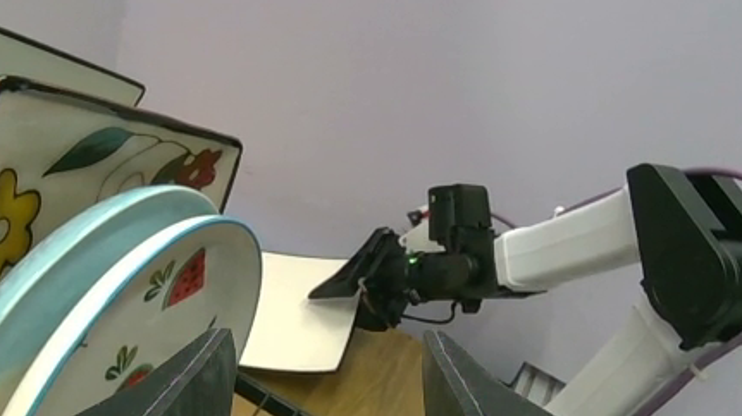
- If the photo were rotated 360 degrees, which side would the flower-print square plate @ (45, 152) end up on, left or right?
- left
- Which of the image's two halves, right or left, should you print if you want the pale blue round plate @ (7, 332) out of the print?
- right
